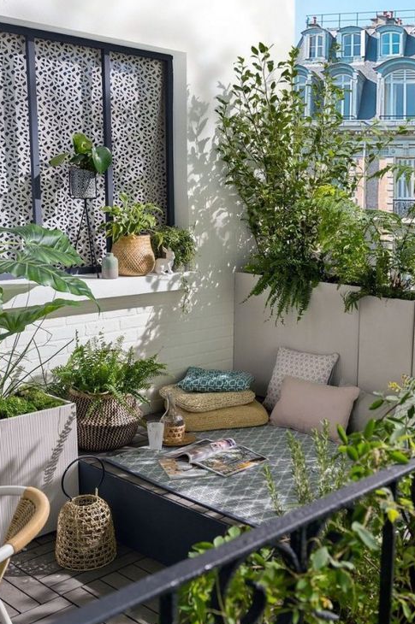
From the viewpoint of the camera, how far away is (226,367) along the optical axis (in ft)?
18.3

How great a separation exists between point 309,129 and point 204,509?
107 inches

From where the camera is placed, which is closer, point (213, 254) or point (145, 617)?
point (145, 617)

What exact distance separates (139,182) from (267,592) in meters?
4.29

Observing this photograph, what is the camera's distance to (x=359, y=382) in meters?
4.76

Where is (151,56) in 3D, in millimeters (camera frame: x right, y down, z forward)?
(-354, -1626, 5048)

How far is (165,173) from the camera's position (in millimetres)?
5272

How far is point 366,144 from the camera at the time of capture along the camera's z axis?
5.19 meters

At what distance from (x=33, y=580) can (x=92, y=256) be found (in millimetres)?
2085

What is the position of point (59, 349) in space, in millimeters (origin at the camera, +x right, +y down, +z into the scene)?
(-854, 215, 4539)

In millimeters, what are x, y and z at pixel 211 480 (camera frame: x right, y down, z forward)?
(21, 836, 3881)

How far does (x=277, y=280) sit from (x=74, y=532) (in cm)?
212

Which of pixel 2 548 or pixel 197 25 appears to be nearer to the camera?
pixel 2 548

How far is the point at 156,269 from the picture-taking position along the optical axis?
5.03 meters

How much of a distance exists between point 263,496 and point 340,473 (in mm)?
1012

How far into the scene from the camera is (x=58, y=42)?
4598 millimetres

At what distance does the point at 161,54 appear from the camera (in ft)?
16.7

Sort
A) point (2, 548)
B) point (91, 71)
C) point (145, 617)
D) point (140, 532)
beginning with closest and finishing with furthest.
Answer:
point (2, 548) < point (145, 617) < point (140, 532) < point (91, 71)

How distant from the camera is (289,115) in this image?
5.07 m

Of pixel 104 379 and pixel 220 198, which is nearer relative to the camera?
pixel 104 379

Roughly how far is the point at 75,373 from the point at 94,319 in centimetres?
46

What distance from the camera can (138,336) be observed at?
16.5 feet

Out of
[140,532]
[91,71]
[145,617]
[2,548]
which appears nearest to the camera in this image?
[2,548]
